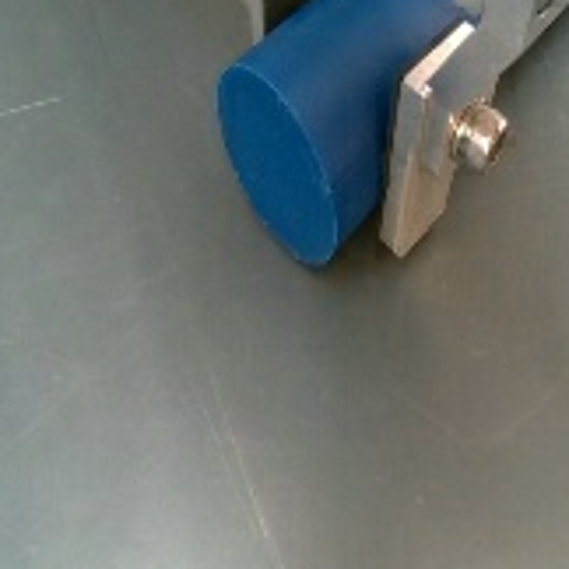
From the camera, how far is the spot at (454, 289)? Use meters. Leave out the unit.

0.138

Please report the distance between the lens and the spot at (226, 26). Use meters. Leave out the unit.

0.184

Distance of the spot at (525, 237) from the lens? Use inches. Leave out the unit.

5.7

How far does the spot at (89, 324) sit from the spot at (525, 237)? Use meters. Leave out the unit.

0.114

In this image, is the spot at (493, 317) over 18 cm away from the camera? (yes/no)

No.

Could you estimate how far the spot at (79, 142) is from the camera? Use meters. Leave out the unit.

0.164

